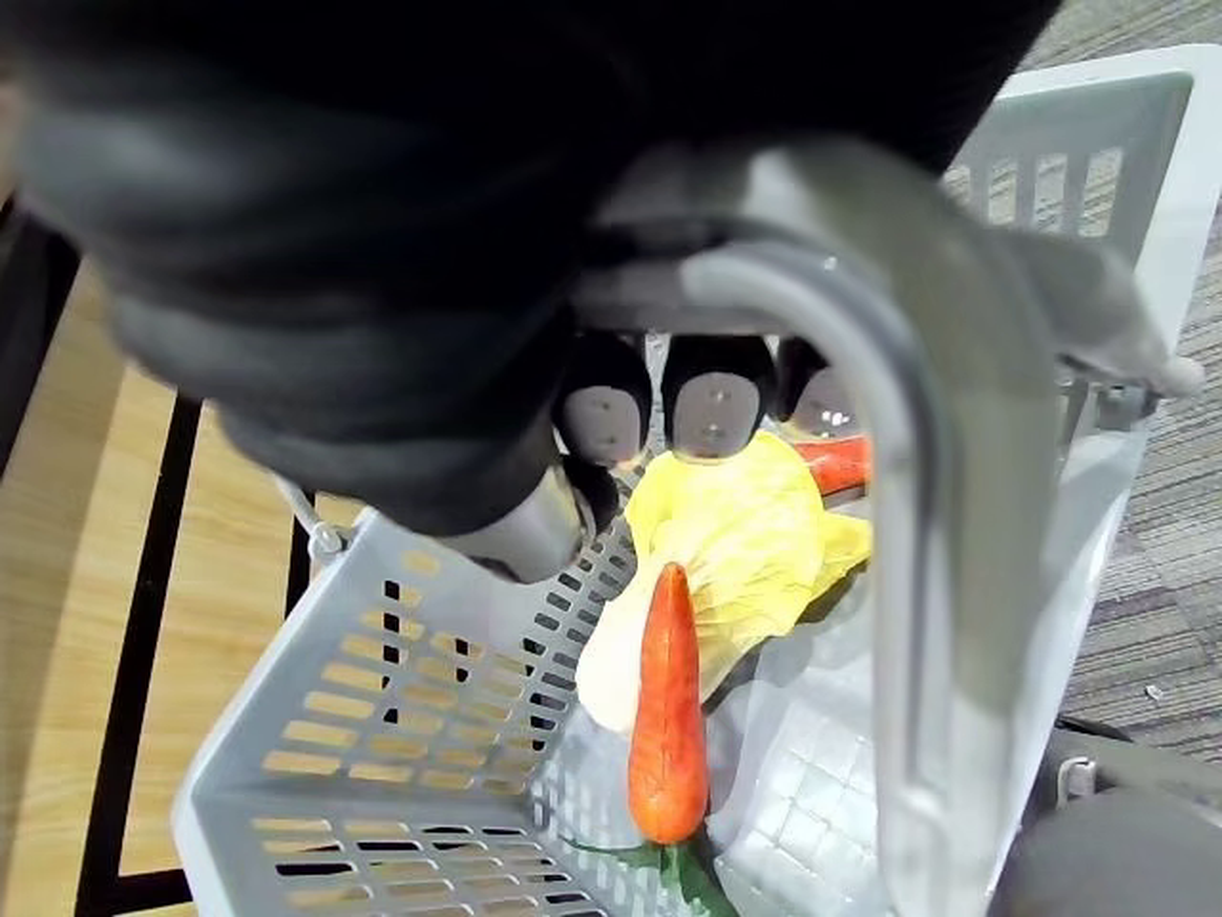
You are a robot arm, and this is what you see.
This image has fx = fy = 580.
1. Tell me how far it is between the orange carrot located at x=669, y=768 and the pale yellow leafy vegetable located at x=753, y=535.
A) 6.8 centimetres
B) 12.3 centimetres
B
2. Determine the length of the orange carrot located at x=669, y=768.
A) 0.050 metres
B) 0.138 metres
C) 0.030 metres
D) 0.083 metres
B
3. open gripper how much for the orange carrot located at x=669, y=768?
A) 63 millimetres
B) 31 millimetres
B
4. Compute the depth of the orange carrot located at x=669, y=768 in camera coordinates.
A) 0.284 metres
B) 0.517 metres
A
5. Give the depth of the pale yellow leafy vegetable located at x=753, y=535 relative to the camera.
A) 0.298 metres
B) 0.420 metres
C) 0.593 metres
A
